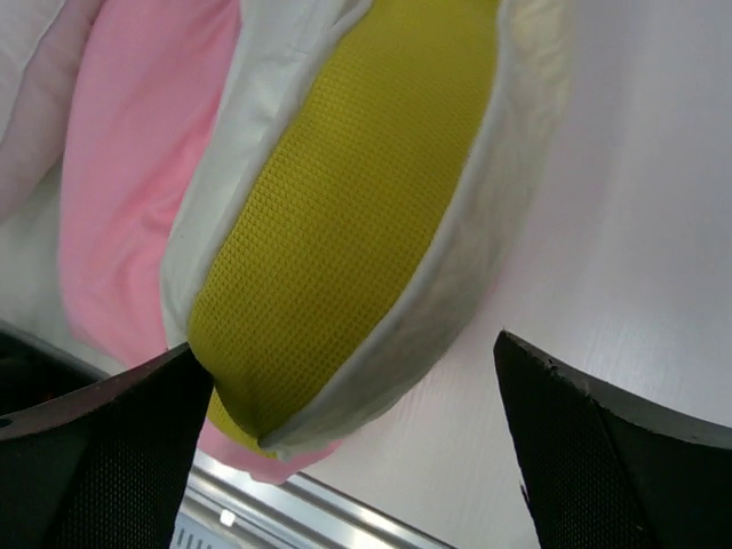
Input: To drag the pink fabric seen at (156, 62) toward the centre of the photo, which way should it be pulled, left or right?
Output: right
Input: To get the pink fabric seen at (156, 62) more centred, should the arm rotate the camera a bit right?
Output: no
